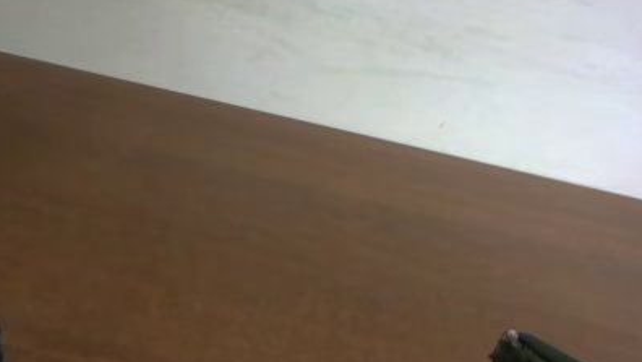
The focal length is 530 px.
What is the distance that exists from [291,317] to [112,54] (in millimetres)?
414

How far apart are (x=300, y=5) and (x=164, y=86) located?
0.619 feet

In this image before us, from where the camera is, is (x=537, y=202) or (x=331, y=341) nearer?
(x=331, y=341)

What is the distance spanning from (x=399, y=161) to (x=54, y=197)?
1.179 ft

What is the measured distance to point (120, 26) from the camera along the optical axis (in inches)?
22.96

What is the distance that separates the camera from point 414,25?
57.2 centimetres

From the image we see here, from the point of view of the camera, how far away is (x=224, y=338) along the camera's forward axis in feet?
1.054

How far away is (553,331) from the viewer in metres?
0.409

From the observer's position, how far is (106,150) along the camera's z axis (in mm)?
471

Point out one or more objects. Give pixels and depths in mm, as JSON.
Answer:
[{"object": "white wall", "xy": [388, 8], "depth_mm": 565}]

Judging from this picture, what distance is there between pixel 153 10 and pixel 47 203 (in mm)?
283

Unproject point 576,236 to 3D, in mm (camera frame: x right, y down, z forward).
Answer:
(245, 53, 543)

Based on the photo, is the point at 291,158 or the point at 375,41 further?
the point at 375,41

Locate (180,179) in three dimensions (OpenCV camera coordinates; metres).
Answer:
(-0.126, -0.002, 0.461)

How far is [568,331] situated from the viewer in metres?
0.413

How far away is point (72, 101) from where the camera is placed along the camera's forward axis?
0.537m

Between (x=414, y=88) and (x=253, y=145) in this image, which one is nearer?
(x=253, y=145)

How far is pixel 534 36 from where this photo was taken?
0.573 metres
